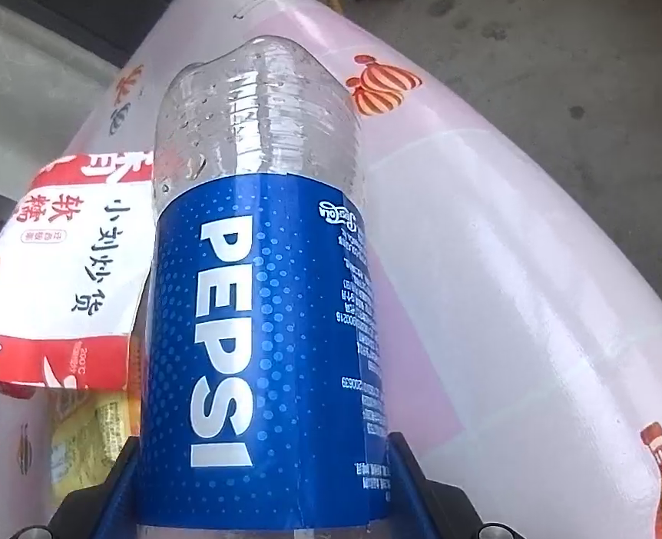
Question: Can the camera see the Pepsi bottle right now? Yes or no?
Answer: yes

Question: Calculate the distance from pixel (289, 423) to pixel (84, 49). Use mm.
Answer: ~1003 millimeters

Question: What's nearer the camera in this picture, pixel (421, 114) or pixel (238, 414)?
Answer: pixel (238, 414)

